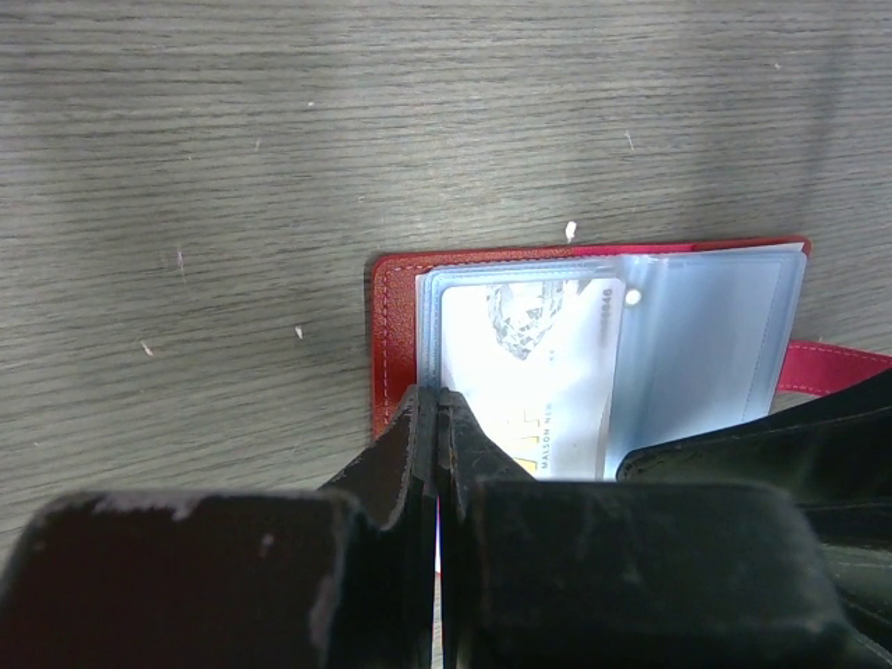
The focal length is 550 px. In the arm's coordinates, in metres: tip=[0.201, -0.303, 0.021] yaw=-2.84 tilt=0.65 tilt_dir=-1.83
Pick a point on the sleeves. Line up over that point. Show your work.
Sleeves: at (705, 328)
Spot straight below the gripper: (424, 392)
Error right in the image ≈ 0.098 m
Error up in the image ≈ 0.010 m
Image right, in the arm's axes = (cos(yaw), sin(yaw)) = (cos(-2.84), sin(-2.84)) = (-0.955, -0.297)
Image up, in the arm's axes = (-sin(yaw), cos(yaw)) = (0.297, -0.955)
Move = error right · image right + error up · image up = 0.098 · (-0.955, -0.297) + 0.010 · (0.297, -0.955) = (-0.091, -0.039) m
Target = tip + move = (0.201, -0.303) + (-0.091, -0.039) = (0.110, -0.342) m
Length of the move = √((-0.091)² + (-0.039)²) = 0.099 m
Already lined up (within 0.02 m)? 0.099 ≥ 0.02, so no
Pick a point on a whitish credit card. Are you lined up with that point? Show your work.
Whitish credit card: at (537, 370)
Spot straight below the gripper: (424, 392)
Error right in the image ≈ 0.034 m
Error up in the image ≈ 0.004 m
Image right, in the arm's axes = (cos(yaw), sin(yaw)) = (cos(-2.84), sin(-2.84)) = (-0.955, -0.297)
Image up, in the arm's axes = (-sin(yaw), cos(yaw)) = (0.297, -0.955)
Move = error right · image right + error up · image up = 0.034 · (-0.955, -0.297) + 0.004 · (0.297, -0.955) = (-0.031, -0.014) m
Target = tip + move = (0.201, -0.303) + (-0.031, -0.014) = (0.170, -0.317) m
Length of the move = √((-0.031)² + (-0.014)²) = 0.034 m
Lined up (within 0.02 m)? 0.034 ≥ 0.02, so no
